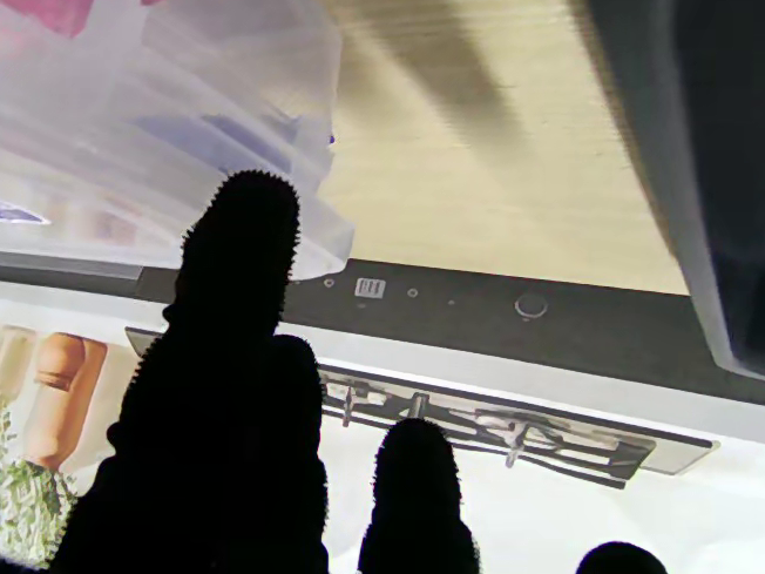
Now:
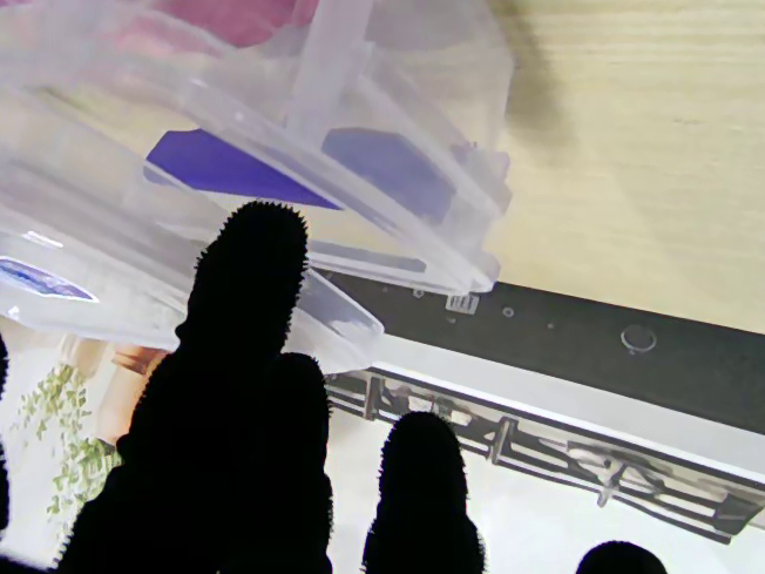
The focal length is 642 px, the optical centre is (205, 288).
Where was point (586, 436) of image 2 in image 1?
[491, 402]
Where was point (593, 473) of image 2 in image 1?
[499, 437]
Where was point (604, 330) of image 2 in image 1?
[501, 301]
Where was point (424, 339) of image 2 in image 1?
[337, 327]
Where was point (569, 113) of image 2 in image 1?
[406, 86]
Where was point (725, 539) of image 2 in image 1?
[620, 484]
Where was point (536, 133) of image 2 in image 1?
[381, 106]
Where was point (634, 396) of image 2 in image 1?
[529, 360]
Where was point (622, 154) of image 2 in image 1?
[463, 123]
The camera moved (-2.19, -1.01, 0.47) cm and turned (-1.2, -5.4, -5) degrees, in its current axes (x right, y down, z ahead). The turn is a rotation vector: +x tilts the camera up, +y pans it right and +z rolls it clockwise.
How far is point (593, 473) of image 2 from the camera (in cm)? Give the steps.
In image 1: (499, 437)
Lens distortion: small
Corrected for the turn = (499, 437) rotated by (1.2, 5.4, 5) degrees = (559, 459)
Disparity in x = 559 - 593 = -34 px
Pixels from centre = 559 - 205 = 354 px
Depth = (focal length * move right - pixels from centre * move ahead) / disparity = (642 * (-2.19) - 354 * 0.47) / (-34) = (-1405.98 - 166.38) / (-34) = -1572.36 / (-34) = 46.2 cm
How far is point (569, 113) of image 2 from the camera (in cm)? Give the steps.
In image 1: (406, 86)
Lens distortion: small
Corrected for the turn = (406, 86) rotated by (1.2, 5.4, 5) degrees = (495, 85)
Disparity in x = 495 - 569 = -74 px
Pixels from centre = 495 - 205 = 290 px
Depth = (focal length * move right - pixels from centre * move ahead) / disparity = (642 * (-2.19) - 290 * 0.47) / (-74) = (-1405.98 - 136.3) / (-74) = -1542.28 / (-74) = 20.8 cm
